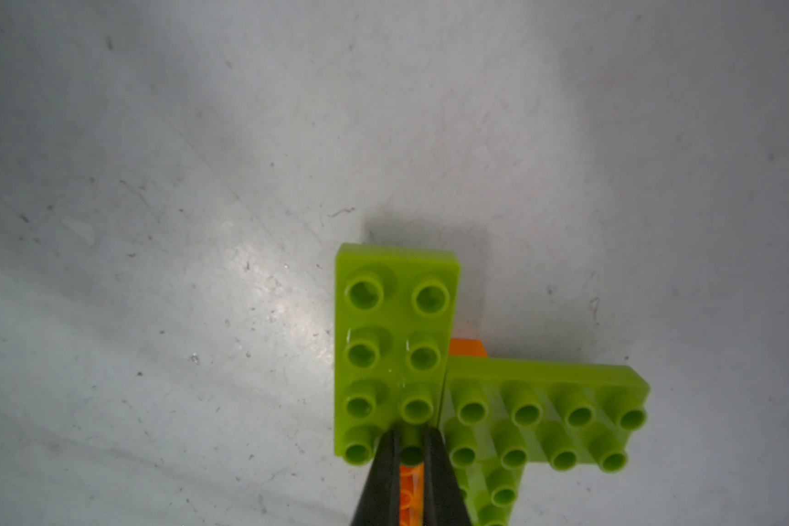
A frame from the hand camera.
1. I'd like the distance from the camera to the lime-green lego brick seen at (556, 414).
96mm
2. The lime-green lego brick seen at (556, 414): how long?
64mm
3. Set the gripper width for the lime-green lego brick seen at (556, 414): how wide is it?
31mm
